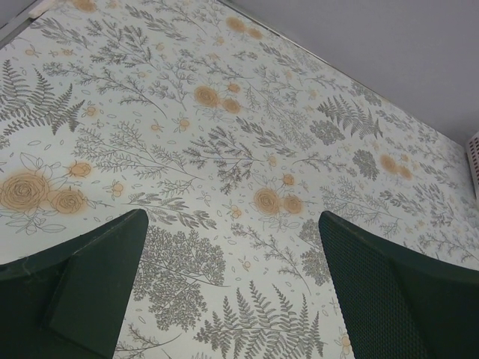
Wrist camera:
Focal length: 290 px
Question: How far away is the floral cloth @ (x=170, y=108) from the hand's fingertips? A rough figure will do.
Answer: 30 cm.

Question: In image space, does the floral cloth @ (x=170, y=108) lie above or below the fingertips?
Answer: Above.

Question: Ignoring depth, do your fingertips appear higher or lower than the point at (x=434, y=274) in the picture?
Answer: Higher.

